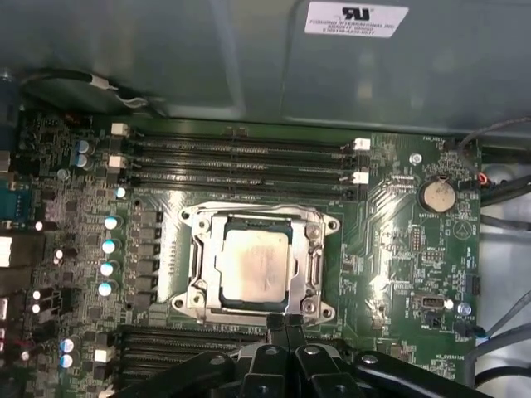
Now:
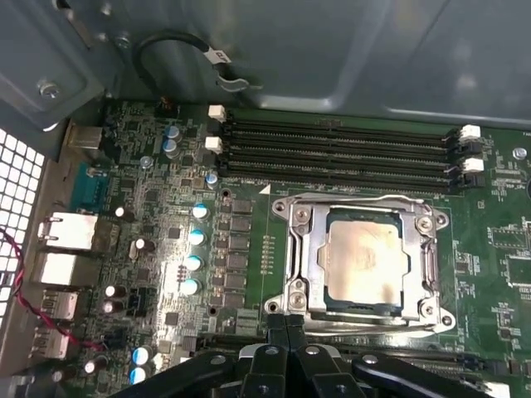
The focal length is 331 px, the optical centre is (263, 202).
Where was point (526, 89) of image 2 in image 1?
[408, 108]
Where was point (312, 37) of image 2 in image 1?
[185, 71]
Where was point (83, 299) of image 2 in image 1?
[18, 299]
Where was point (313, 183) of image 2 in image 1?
[216, 192]
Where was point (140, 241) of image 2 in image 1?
[59, 252]
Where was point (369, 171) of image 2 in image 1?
[269, 180]
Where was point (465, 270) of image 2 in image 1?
[350, 270]
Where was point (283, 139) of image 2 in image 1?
[188, 150]
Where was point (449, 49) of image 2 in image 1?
[316, 83]
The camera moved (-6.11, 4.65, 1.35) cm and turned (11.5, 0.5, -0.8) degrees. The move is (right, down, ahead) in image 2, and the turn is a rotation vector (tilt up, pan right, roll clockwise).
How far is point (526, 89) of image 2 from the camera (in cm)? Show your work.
Same point in image 1: (408, 108)
Lens distortion: small
Without the rotation = (408, 108) rotated by (-11.5, -0.5, 0.8) degrees = (400, 179)
Shift in x = 400 − 526 = -126 px
Pixels from centre = 400 − 263 = 137 px
Depth = (focal length × move right − pixels from centre × move ahead) / shift = (331 × (-6.11) − 137 × 1.35) / (-126) = (-2022.41 − 184.95) / (-126) = -2207.36 / (-126) = 17.5 cm
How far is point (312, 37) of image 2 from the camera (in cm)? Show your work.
Same point in image 1: (185, 71)
Lens distortion: small
Without the rotation = (185, 71) rotated by (-11.5, -0.5, 0.8) degrees = (188, 142)
Shift in x = 188 − 312 = -124 px
Pixels from centre = 188 − 263 = -75 px
Depth = (focal length × move right − pixels from centre × move ahead) / shift = (331 × (-6.11) − (-75) × 1.35) / (-124) = (-2022.41 − (-101.25)) / (-124) = -1921.16 / (-124) = 15.5 cm
